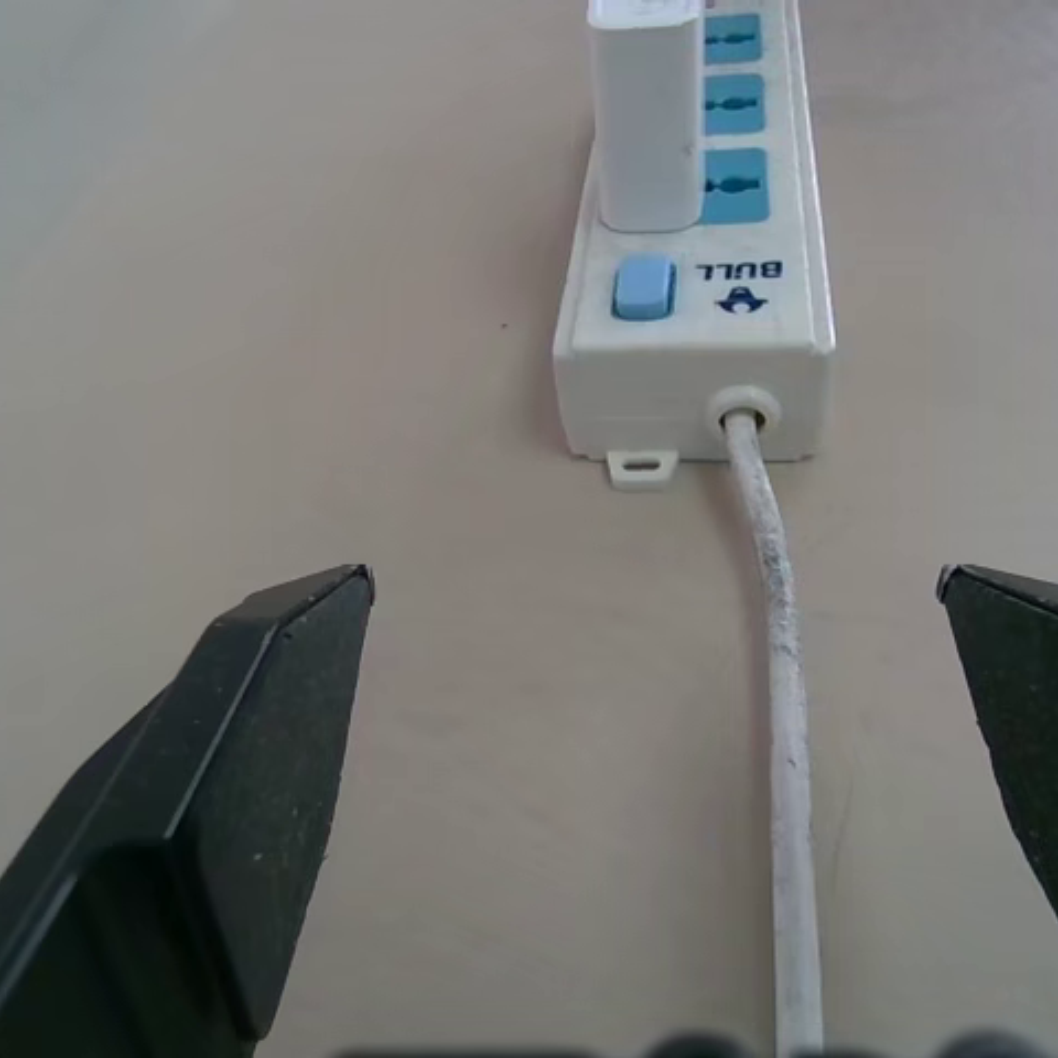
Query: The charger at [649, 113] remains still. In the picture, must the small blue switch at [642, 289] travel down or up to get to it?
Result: up
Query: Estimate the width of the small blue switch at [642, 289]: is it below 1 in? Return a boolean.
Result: True
